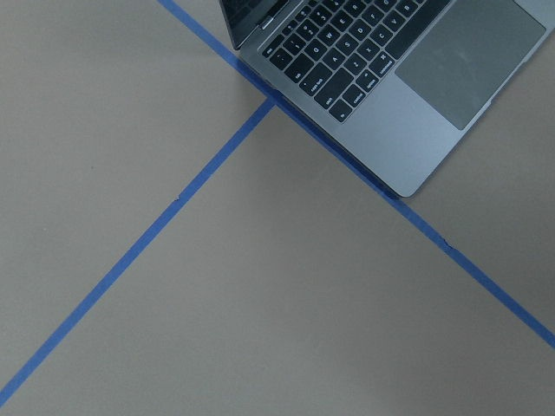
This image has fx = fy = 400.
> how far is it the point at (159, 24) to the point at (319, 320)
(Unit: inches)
12.5 in
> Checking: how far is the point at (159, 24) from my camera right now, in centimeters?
38.4 cm
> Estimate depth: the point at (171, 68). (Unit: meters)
0.381 m
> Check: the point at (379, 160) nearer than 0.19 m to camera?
no
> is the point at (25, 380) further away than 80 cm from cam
no
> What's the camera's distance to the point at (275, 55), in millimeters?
380 mm
